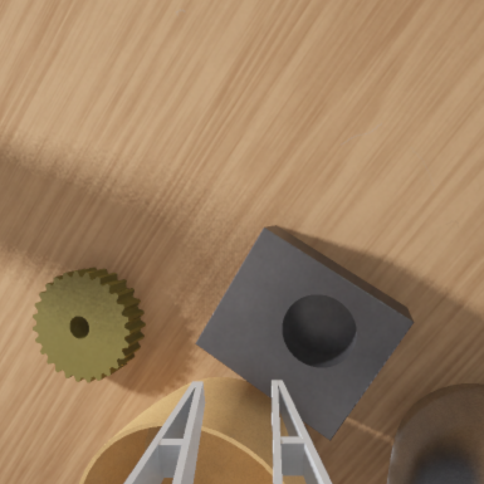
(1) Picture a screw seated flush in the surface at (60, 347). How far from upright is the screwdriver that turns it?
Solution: 0°
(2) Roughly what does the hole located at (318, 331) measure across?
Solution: 3.0 centimeters
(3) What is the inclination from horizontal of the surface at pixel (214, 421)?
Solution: 90°
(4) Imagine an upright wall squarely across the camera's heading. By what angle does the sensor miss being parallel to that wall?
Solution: 72°
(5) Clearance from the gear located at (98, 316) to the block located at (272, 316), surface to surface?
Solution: 3.8 centimeters
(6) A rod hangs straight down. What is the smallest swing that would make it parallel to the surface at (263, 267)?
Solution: 90°
